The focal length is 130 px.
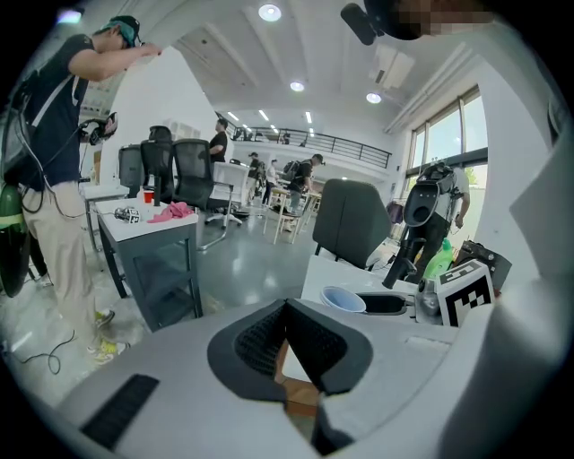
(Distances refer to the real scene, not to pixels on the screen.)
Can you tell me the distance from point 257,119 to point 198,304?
290.72 inches

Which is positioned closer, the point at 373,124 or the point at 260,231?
the point at 260,231

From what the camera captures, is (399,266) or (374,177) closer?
(399,266)

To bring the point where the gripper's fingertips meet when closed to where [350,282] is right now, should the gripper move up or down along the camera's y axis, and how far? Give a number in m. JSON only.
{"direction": "down", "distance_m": 0.113}

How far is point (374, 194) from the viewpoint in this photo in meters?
0.52

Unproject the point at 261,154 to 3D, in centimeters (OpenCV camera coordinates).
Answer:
(-108.4, -333.1, 545.0)

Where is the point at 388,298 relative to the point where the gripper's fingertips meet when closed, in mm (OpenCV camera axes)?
(159, 57, 66)

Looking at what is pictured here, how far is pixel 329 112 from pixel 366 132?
1673 millimetres

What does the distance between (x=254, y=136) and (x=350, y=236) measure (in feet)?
22.43

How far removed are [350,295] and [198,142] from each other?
4.267 feet

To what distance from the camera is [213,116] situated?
114.45 inches

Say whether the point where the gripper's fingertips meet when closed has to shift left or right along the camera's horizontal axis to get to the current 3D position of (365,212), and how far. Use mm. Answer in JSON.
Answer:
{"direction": "right", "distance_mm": 355}

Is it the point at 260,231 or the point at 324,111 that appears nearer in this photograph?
the point at 260,231

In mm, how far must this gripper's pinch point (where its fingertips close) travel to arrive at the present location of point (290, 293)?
985

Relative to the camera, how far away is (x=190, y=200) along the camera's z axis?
41.36 inches

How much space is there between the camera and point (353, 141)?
175.87 inches

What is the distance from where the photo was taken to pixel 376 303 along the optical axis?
0.631 feet

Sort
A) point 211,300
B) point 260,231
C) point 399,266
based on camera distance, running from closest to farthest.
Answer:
point 399,266, point 211,300, point 260,231

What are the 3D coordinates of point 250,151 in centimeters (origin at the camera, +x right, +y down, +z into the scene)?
(-159.1, -356.4, 547.3)

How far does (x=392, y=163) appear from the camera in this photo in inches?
157.97

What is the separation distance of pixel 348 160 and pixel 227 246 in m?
5.29

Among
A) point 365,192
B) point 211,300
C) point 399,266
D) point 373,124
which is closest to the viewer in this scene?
point 399,266

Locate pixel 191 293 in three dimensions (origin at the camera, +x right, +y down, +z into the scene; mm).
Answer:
(-598, 402, 709)

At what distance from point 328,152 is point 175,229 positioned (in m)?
5.66

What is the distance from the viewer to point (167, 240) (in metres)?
0.49

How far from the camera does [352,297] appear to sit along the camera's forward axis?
196 millimetres

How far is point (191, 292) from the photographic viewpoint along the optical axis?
708 millimetres
